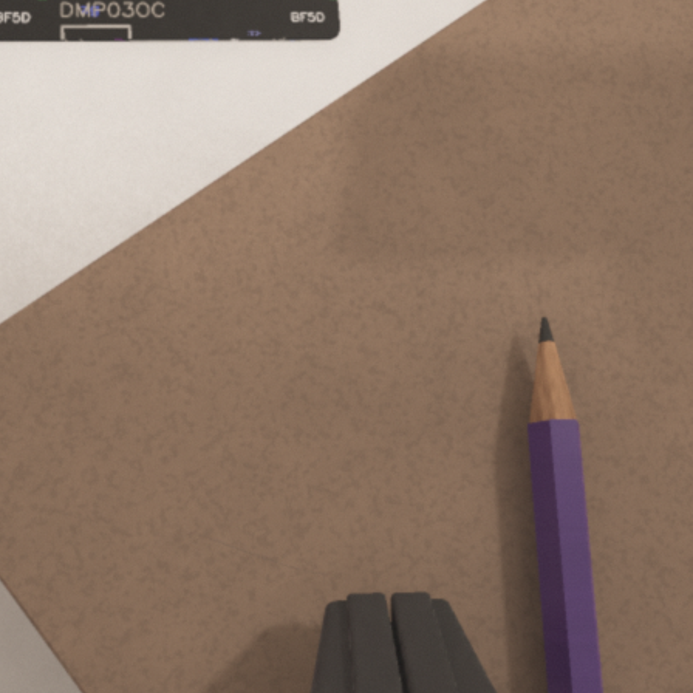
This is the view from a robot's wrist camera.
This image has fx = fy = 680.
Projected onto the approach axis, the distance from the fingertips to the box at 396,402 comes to 2.7cm.
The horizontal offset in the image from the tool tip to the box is 0.4cm to the right.
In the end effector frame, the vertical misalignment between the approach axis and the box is 3.3cm up.
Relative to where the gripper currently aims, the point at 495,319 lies 2.3cm to the right and 4.7cm up.
